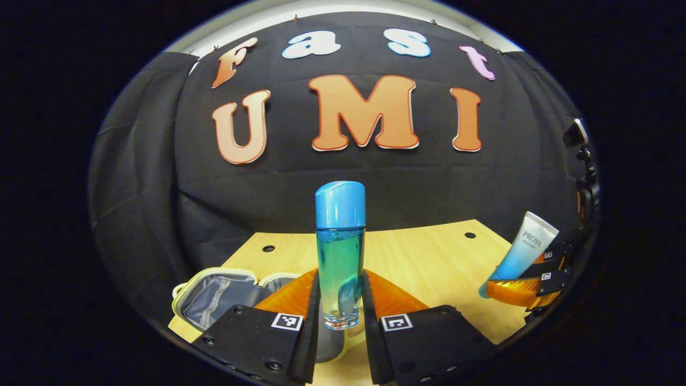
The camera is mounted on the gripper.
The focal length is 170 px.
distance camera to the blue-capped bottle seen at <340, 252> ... 11.2 cm.
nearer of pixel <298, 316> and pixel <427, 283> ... Pixel <298, 316>.
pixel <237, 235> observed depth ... 75.5 cm.
